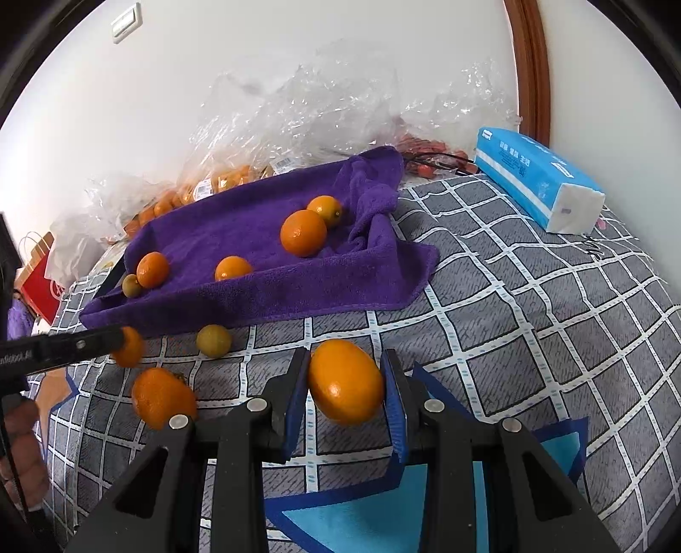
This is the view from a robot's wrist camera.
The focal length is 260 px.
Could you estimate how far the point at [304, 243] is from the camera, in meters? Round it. 0.21
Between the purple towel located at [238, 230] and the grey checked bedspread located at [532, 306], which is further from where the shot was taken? purple towel
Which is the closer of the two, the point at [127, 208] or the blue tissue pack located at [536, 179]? blue tissue pack located at [536, 179]
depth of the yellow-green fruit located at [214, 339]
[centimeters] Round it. 16
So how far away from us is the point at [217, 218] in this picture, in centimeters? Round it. 32
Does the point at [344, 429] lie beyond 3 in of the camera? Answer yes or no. Yes
